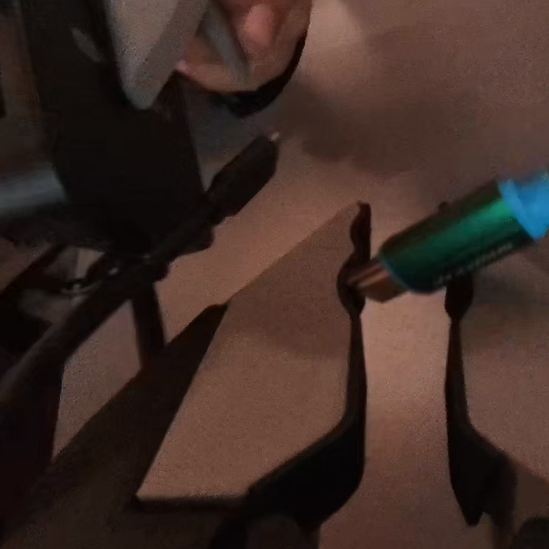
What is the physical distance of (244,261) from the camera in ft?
0.824

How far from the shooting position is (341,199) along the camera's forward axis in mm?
221

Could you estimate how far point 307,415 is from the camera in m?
0.076

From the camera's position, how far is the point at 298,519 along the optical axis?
0.239 ft

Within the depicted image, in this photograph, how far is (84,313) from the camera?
0.091 meters

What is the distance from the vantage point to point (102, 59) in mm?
96

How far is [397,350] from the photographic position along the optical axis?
0.581 feet

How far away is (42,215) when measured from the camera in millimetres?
86
